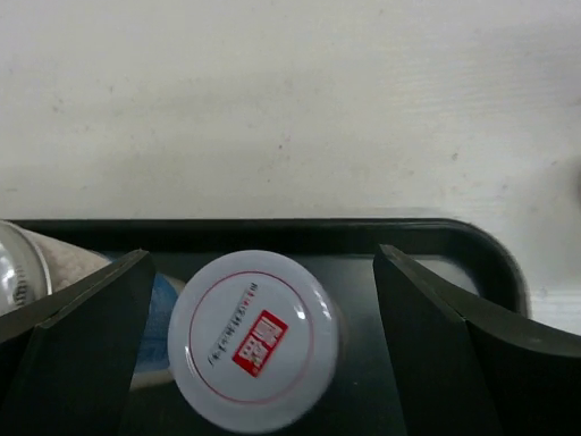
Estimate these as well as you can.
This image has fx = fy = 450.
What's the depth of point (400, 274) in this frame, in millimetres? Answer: 119 mm
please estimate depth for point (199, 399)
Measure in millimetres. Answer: 153 mm
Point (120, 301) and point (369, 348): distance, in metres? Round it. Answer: 0.16 m
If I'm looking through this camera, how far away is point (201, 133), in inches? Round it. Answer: 11 in
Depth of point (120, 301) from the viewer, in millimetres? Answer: 117 mm
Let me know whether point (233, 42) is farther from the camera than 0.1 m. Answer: Yes
